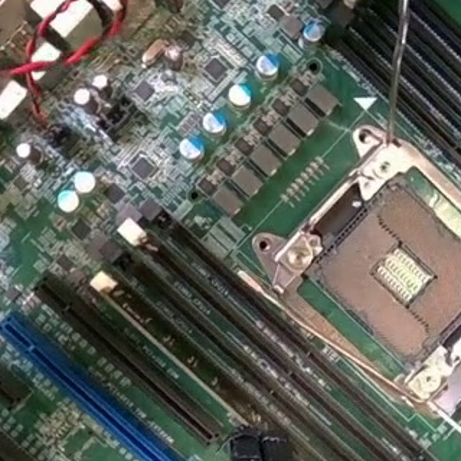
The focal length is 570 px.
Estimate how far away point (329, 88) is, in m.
0.213
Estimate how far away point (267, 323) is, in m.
0.215
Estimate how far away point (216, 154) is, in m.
0.215
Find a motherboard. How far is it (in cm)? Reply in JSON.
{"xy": [189, 104], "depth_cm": 21.4}
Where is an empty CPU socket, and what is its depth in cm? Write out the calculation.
Pixel: (398, 267)
Edges: (345, 219), (458, 323)
Span in pixels = √((458 − 345)² + (323 − 219)²) = 154 px
Actual span ≈ 6.0 cm
Distance from the camera = focal length × actual span ÷ span in pixels = 570 × 6.0 ÷ 154 = 22.2 cm
